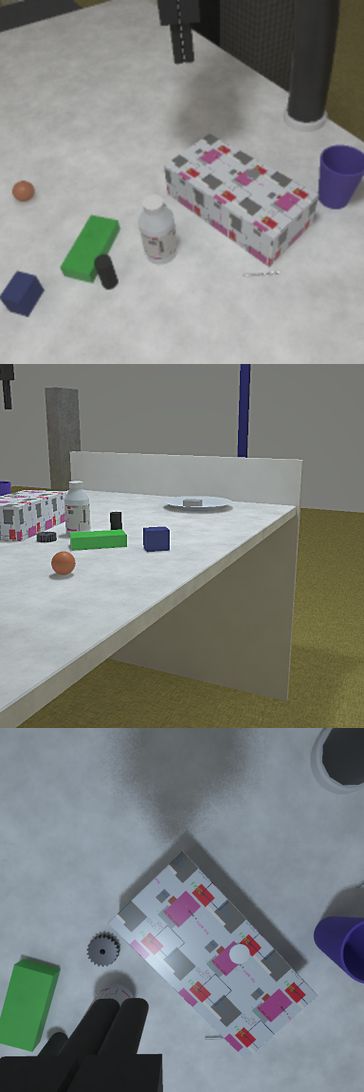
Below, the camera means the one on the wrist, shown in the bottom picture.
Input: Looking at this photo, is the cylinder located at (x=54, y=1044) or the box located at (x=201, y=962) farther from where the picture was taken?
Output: The cylinder.
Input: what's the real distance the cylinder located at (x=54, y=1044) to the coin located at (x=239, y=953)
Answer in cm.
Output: 27.4 cm.
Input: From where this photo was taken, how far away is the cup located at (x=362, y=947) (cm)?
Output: 40.8 cm.
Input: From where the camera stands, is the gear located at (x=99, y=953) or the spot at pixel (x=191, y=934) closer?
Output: The spot at pixel (x=191, y=934).
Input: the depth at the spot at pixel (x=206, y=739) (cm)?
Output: 40.1 cm.
